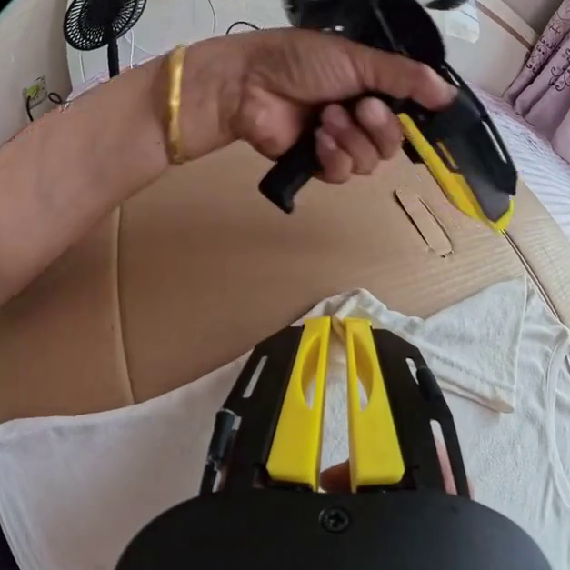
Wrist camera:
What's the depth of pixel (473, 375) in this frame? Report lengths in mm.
239
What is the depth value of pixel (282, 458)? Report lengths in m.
0.06
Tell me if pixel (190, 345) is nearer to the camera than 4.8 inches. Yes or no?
No.
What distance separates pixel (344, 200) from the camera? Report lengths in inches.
15
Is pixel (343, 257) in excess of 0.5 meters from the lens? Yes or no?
No.
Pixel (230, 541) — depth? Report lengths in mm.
35
